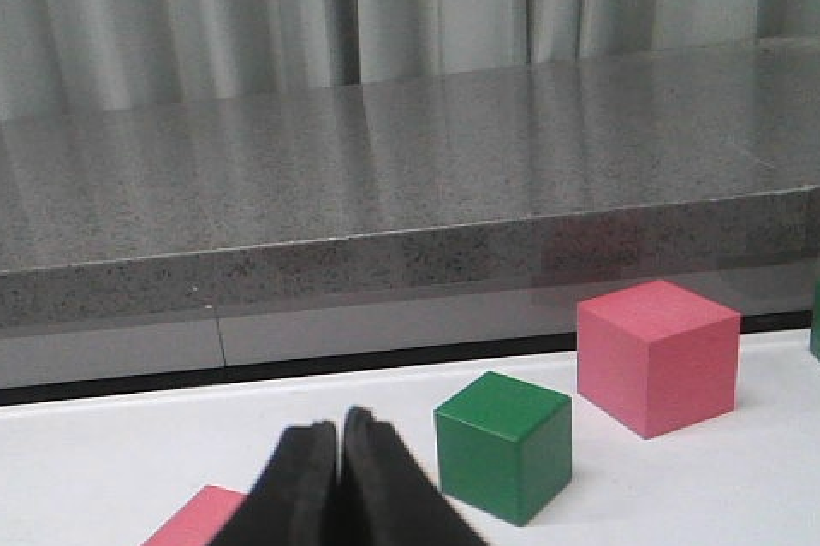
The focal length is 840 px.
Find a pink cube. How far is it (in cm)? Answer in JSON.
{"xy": [656, 343], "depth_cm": 43.6}
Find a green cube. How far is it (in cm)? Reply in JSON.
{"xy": [504, 428], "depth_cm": 39.3}
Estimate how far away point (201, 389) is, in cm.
56.3
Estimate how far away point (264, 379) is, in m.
0.58
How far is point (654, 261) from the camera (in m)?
0.53
